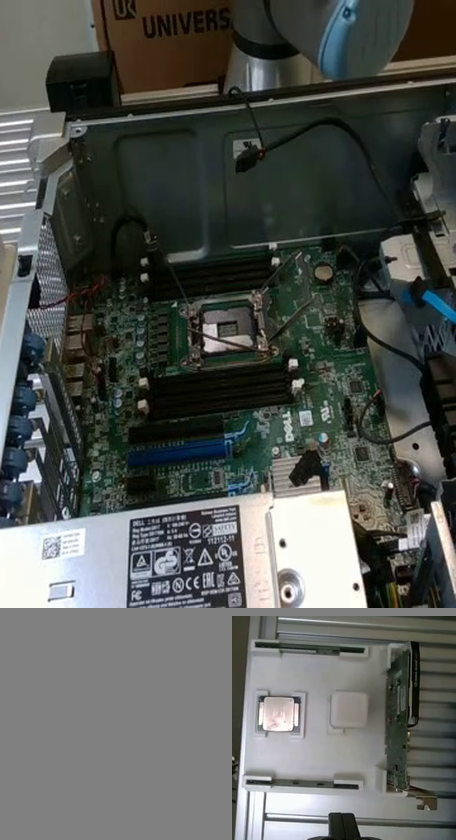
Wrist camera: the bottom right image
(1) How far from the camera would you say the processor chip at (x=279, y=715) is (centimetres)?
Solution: Looks like 33.4cm.
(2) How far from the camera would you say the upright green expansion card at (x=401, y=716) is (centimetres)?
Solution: Looks like 28.9cm.
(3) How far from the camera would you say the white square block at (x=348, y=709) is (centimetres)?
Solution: Looks like 20.6cm.
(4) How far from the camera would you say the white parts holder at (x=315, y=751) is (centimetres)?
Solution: Looks like 34.4cm.
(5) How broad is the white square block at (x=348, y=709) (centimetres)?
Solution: 2.8cm
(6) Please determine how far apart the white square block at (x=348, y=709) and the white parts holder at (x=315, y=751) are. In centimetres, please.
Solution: 14.9cm
